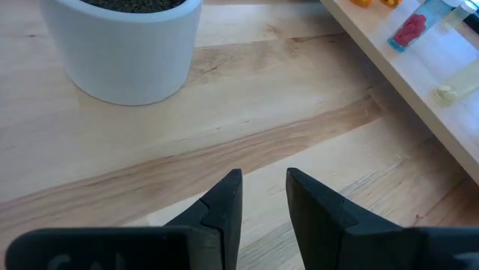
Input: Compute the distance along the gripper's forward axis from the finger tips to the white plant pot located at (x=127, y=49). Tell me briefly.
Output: Around 4.4 centimeters to go.
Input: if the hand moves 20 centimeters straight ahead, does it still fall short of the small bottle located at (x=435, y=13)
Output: No
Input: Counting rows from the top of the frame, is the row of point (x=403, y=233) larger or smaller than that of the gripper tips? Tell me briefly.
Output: The row number is larger for point (x=403, y=233).
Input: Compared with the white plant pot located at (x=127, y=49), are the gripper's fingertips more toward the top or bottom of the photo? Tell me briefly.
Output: The gripper's fingertips are closer to the bottom edge than the white plant pot located at (x=127, y=49).
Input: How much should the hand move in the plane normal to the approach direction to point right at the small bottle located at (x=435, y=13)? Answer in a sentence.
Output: Aligning the claw with the small bottle located at (x=435, y=13) in the gripper frame takes 17.3 centimeters to the right and 8.8 centimeters up.
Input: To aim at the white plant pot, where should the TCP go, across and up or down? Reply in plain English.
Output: Needs 7.3 centimeters to the left and 5.5 centimeters up to point at the white plant pot.
